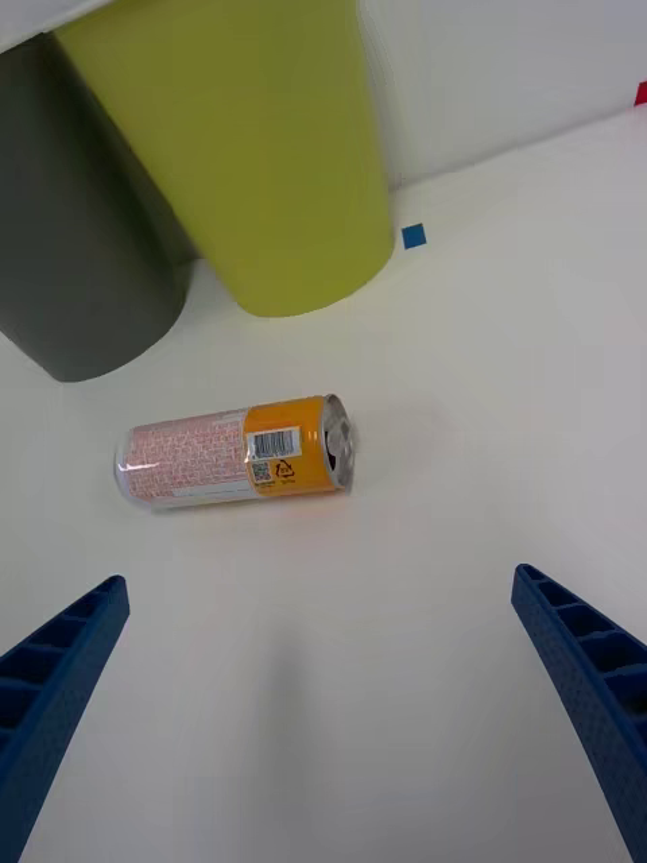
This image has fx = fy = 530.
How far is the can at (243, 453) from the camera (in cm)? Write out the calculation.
Real size ≈ 13.9 cm
Endpoints: (116, 468), (353, 441)
Apparent size = √((353 − 116)² + (468 − 441)²) = 239 px
Distance = focal length × real size ÷ apparent size = 530 × 13.9 ÷ 239 = 30.8 cm
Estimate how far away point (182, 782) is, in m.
0.22
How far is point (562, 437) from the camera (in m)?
0.28
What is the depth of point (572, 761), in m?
0.18
